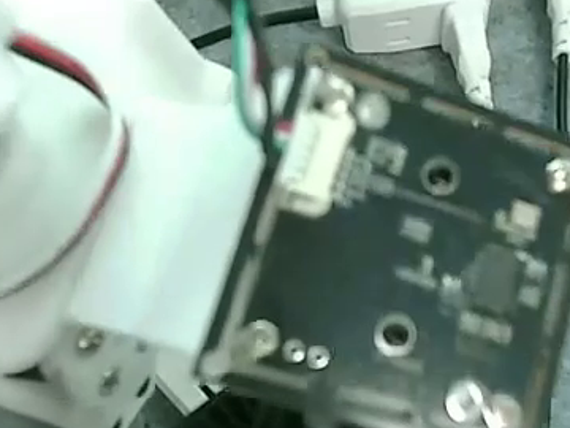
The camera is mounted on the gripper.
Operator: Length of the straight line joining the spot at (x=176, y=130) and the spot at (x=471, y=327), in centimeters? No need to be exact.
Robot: 5 cm
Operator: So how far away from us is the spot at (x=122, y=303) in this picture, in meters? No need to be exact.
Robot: 0.10 m
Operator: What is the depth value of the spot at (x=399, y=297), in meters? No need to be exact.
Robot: 0.08 m
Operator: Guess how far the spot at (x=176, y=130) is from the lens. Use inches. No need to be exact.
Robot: 4 in
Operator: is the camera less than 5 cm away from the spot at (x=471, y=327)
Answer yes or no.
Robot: no
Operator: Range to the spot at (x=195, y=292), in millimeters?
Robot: 96 mm
